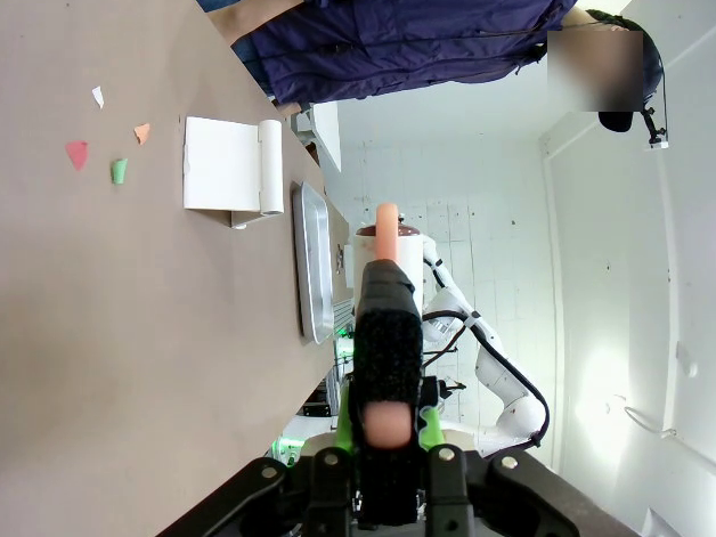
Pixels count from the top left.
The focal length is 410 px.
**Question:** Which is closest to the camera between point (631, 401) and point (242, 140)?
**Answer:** Point (242, 140).

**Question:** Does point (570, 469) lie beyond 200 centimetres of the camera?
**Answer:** Yes.

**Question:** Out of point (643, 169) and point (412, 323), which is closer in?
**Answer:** Point (412, 323).

